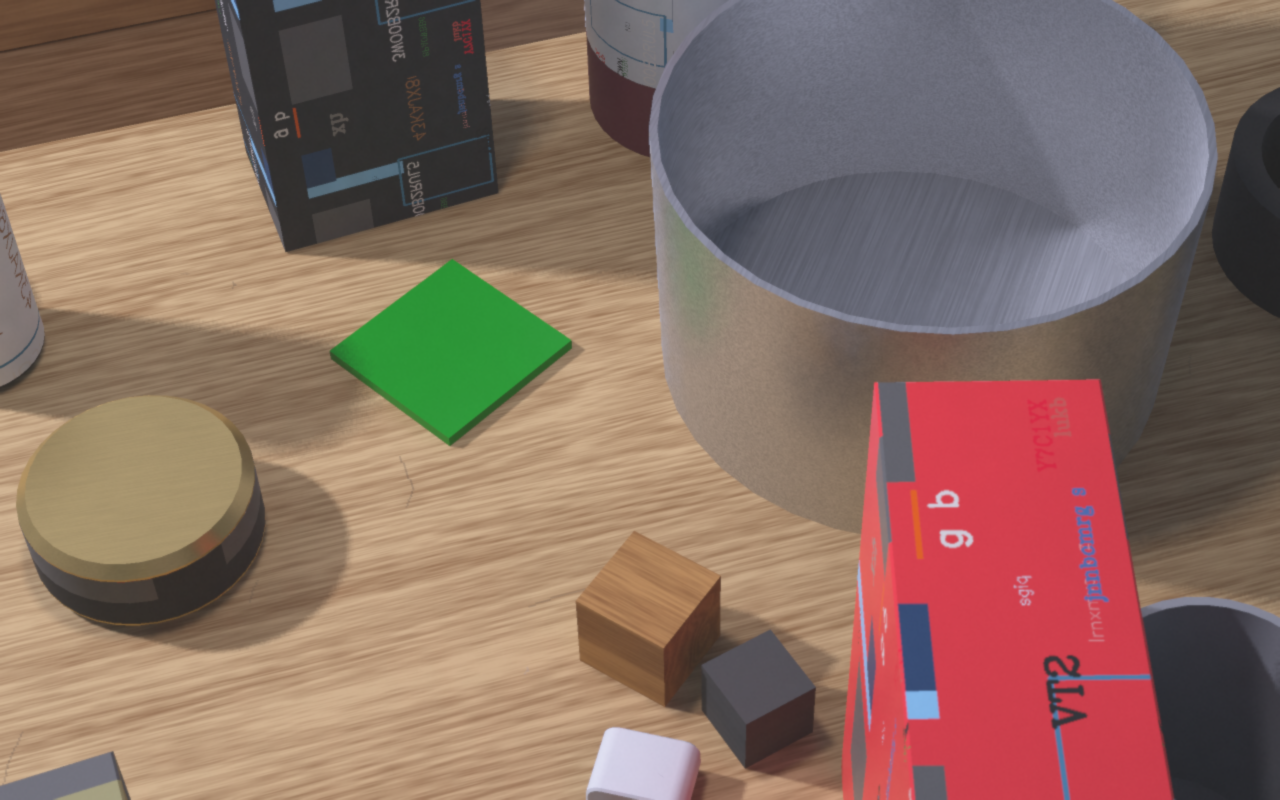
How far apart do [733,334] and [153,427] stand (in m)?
0.21

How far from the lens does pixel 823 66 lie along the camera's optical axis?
2.965 ft

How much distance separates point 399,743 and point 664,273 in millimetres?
194

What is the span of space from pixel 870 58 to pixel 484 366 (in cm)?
19.7

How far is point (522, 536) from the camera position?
836 mm

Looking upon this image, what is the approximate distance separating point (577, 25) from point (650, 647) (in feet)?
5.17

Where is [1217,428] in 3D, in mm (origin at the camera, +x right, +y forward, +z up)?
(219, 862, -11)

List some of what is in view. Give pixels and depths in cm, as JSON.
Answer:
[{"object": "can", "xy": [141, 509], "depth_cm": 80.3}, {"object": "tile", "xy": [451, 351], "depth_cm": 88.9}]

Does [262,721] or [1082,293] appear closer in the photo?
[262,721]

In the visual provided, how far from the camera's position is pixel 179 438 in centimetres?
82.4

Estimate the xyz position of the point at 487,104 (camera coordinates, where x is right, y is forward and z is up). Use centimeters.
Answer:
(-6.1, 91.5, 11.9)

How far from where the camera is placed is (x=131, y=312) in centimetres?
91.4

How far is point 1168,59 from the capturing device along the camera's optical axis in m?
0.83

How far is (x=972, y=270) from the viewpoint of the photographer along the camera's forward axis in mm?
913

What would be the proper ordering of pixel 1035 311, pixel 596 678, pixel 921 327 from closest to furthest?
pixel 921 327
pixel 596 678
pixel 1035 311

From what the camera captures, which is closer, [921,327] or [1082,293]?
[921,327]

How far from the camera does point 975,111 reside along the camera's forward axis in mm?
921

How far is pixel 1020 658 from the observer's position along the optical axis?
558 mm
